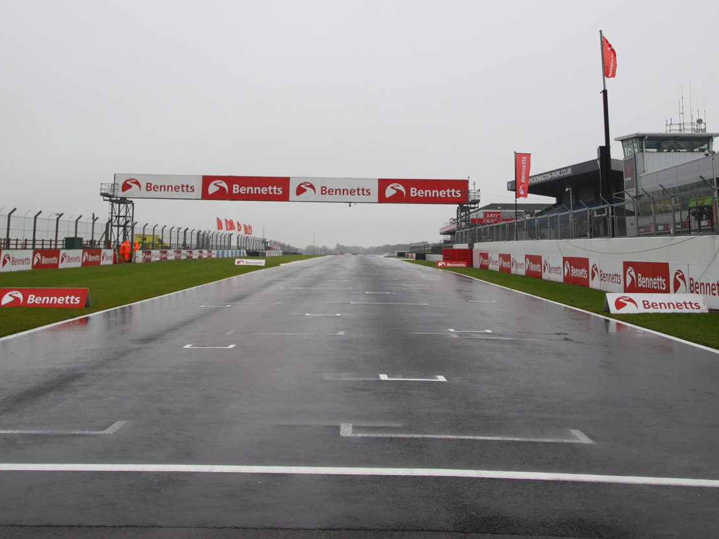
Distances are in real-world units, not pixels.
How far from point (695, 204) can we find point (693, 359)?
28.9 ft

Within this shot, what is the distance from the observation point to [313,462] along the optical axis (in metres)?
4.41

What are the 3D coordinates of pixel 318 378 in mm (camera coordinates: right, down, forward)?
(-505, 1305, 7414)

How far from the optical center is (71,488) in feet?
12.3

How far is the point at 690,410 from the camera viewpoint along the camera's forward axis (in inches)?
245

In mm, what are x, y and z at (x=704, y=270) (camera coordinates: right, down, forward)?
(8188, 17, 15580)

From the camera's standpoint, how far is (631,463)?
458 cm

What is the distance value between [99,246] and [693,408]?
44.2 meters

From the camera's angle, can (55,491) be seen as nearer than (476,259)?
Yes

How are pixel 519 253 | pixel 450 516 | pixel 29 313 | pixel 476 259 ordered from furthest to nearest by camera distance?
pixel 476 259
pixel 519 253
pixel 29 313
pixel 450 516

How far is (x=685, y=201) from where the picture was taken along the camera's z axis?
1748 cm

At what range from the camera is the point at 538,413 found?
5.96 m

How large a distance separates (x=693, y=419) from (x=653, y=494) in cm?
222

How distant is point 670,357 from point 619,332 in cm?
283

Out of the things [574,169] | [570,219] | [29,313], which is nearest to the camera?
[29,313]

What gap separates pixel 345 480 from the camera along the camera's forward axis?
13.3ft

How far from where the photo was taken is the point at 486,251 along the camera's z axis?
135ft

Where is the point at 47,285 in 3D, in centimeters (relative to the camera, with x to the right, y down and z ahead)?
(-1180, 62, 2248)

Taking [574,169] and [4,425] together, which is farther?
[574,169]

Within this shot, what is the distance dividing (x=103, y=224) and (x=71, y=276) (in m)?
15.3

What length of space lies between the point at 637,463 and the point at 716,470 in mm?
488

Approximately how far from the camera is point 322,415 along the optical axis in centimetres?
572

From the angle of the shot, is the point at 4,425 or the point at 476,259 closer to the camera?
the point at 4,425
